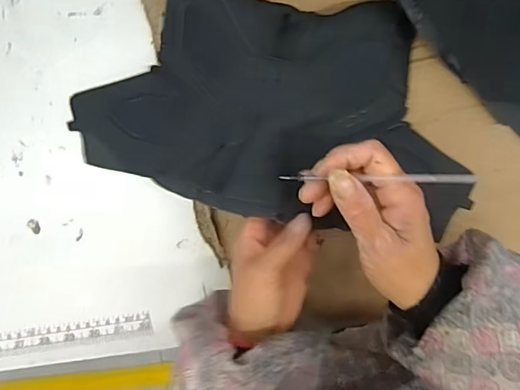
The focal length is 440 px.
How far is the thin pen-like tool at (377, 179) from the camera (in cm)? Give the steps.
Opposite edges: (279, 179), (477, 179)
True size across the view: about 12.5 cm
Size in pixels = 477 - 279 = 198 px
Depth = focal length * true size / size in pixels = 440 * 12.5 / 198 = 27.8 cm
